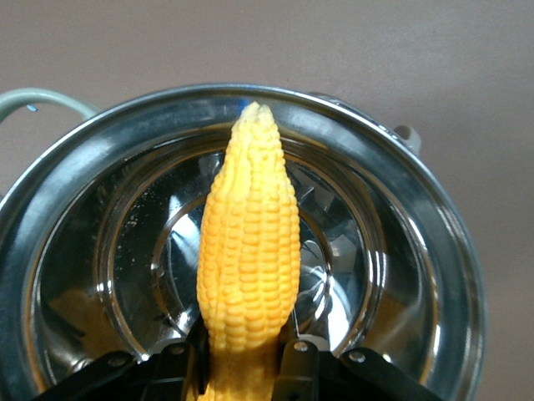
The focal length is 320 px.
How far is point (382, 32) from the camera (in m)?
0.246
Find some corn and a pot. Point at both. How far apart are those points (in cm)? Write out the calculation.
Corn: pixel (249, 263), depth: about 13.4 cm
Pot: pixel (101, 217), depth: about 19.2 cm
Gap in the image plane: about 9.3 cm
Depth gap = 19.2 - 13.4 = 5.8 cm
Straight-line distance = sqrt(gap in the image plane^2 + depth gap^2) = sqrt(9.3^2 + 5.8^2) = 11.0 cm
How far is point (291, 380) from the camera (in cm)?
9.1
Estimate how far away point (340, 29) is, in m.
0.245
